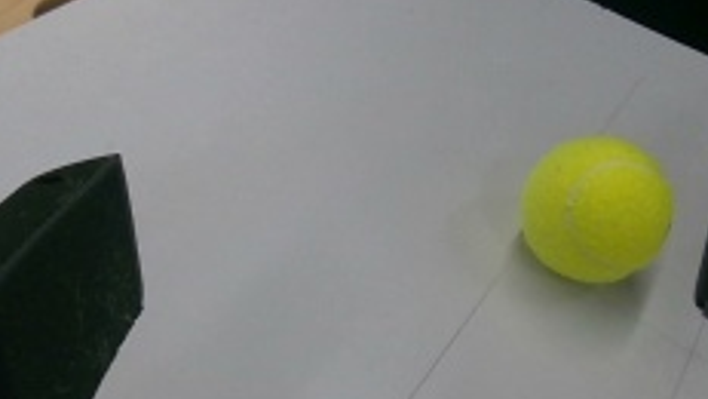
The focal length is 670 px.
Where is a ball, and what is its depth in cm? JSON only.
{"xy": [593, 207], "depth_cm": 27.8}
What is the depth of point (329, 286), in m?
0.299
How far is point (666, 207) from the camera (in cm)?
28.5
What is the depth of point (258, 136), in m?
0.351
